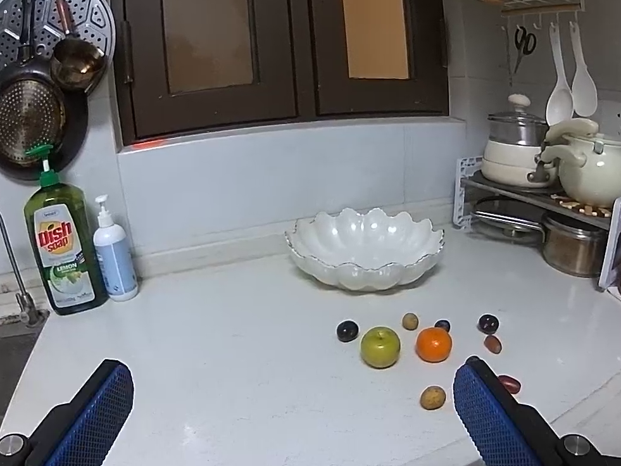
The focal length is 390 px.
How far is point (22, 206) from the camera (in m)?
0.625
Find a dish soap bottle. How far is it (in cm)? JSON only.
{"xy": [64, 252], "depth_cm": 57.8}
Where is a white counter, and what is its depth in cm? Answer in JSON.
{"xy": [202, 379], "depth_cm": 45.4}
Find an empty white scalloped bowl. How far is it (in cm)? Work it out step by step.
Position in the image: (363, 249)
Opposite edges: (288, 248), (441, 251)
Span in pixels = sqrt((441 - 288)^2 + (251 - 248)^2) = 153 px
True span: about 27.5 cm
Depth = focal length * true span / span in pixels = 390 * 27.5 / 153 = 70.1 cm
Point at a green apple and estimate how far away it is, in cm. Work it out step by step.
Position in the image: (379, 347)
Opposite edges: (380, 326), (380, 369)
Span in pixels = 369 - 326 = 43 px
True span: about 5.2 cm
Depth = focal length * true span / span in pixels = 390 * 5.2 / 43 = 47.2 cm
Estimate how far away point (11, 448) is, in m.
0.062
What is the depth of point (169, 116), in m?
0.727
